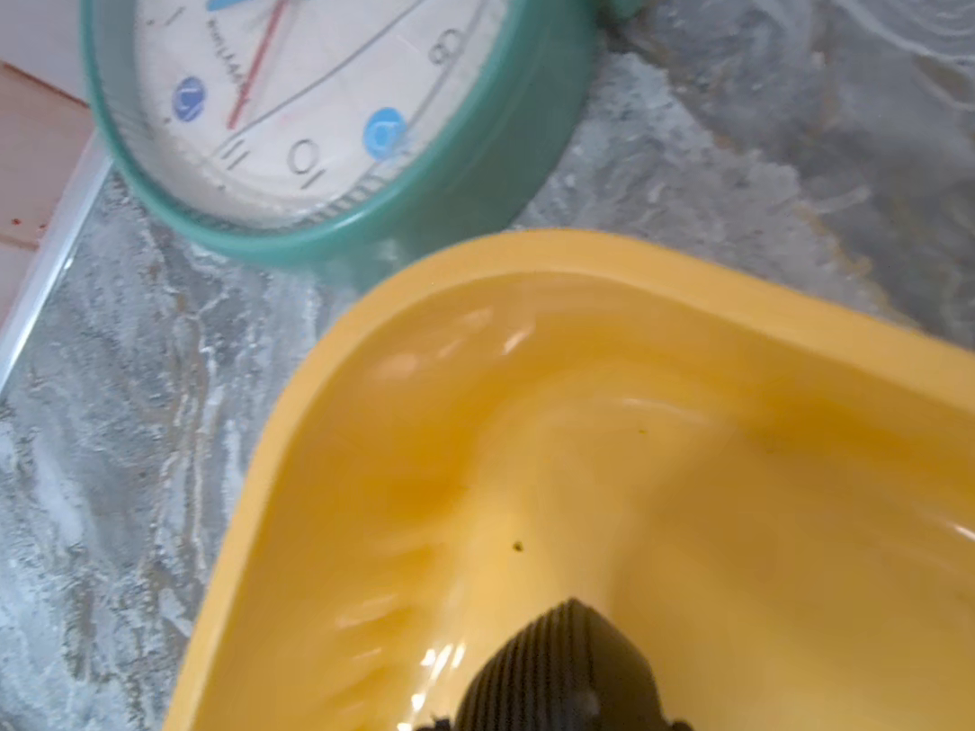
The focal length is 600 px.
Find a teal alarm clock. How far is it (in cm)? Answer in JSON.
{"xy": [337, 38], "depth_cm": 13.1}
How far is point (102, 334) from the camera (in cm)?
19.6
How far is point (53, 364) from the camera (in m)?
0.20
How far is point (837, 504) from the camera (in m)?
0.13
